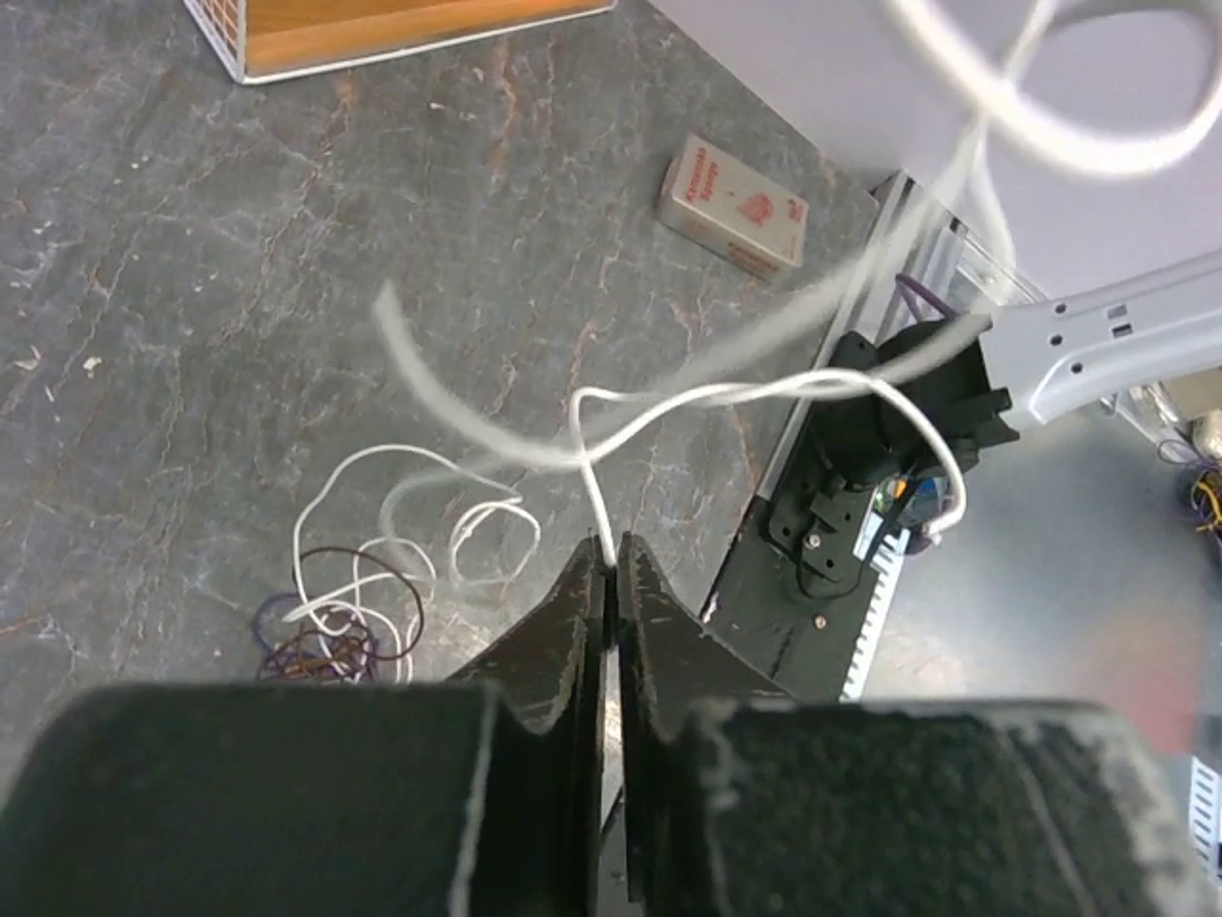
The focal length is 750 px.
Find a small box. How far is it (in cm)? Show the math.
Pixel: (718, 201)
Endpoints: (666, 172), (802, 250)
Size in pixels = sqrt((802 - 666)^2 + (250 - 172)^2) = 157 px
Real size ≈ 11.8 cm
Distance from the camera = focal length * real size / size in pixels = 750 * 11.8 / 157 = 56.4 cm
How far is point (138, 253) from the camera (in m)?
0.389
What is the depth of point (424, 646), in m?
0.394
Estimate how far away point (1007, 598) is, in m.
0.588
